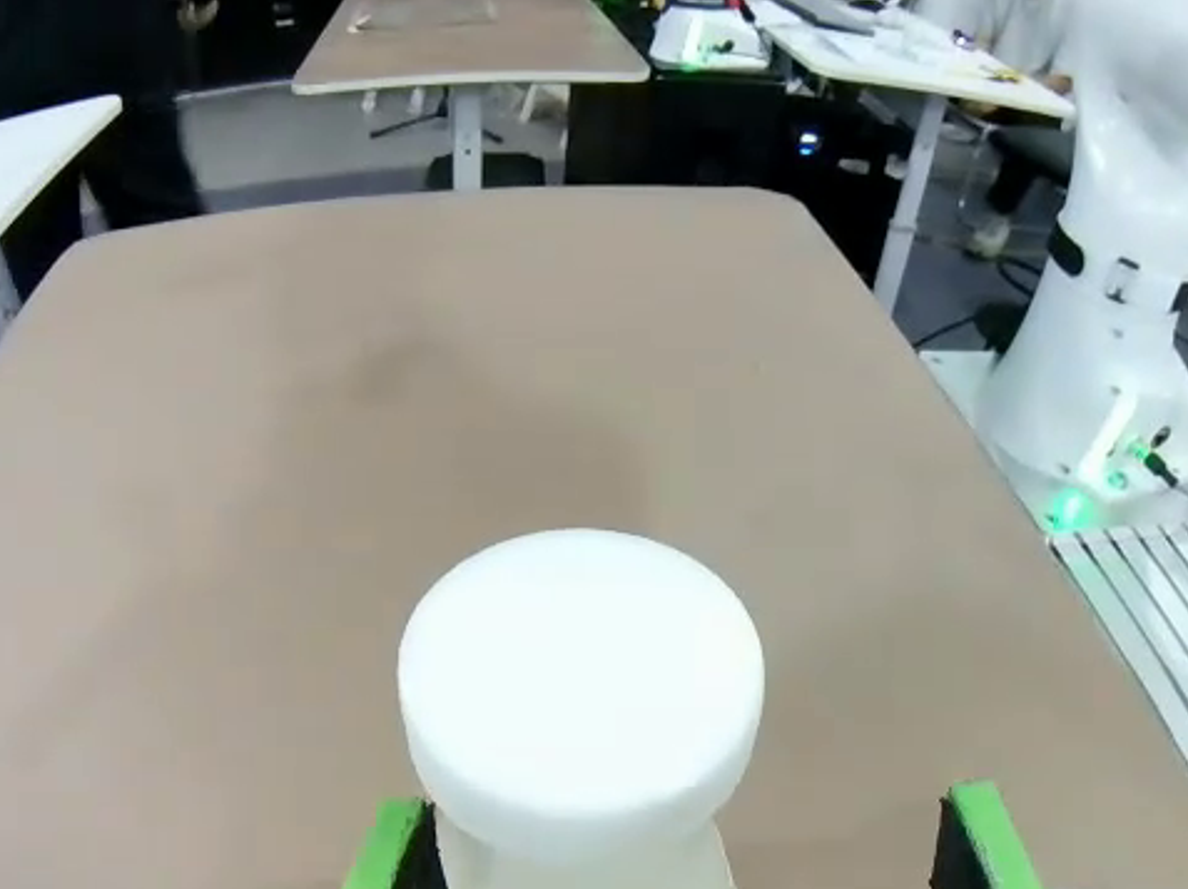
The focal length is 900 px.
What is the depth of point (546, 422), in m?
0.439
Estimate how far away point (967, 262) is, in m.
2.516
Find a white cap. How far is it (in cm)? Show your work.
Location: (581, 683)
Edge pixels: (408, 727), (759, 656)
Size in pixels = √((759 - 408)² + (727 - 656)²) = 358 px
Actual size ≈ 5.0 cm
Distance from the camera = focal length · actual size / size in pixels = 900 · 5.0 / 358 = 12.6 cm
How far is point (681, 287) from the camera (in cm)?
55.4
